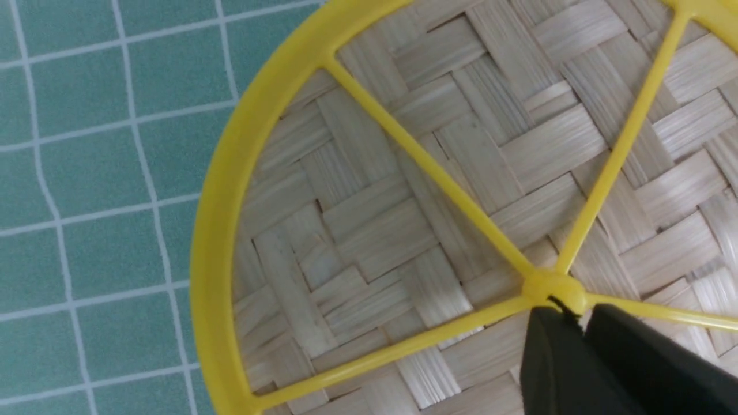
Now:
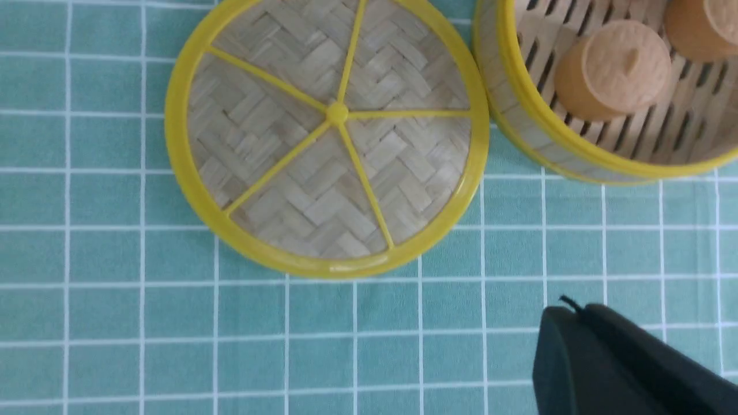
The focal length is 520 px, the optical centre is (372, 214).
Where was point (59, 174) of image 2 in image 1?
out of view
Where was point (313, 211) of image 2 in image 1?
out of view
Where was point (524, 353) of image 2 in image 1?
out of view
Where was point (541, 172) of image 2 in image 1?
out of view
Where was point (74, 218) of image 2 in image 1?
out of view
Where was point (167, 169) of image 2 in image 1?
out of view
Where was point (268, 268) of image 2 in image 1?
out of view
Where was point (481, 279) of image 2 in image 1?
out of view
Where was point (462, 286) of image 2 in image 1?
out of view
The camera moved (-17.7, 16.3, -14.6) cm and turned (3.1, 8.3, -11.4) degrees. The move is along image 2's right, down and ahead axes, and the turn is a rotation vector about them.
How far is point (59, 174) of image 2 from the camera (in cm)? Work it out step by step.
Same point in image 1: out of view, so can't triangulate
Depth ≈ 34.7 cm
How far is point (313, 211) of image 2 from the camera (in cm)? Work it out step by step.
Same point in image 1: out of view, so can't triangulate
Depth ≈ 34.0 cm
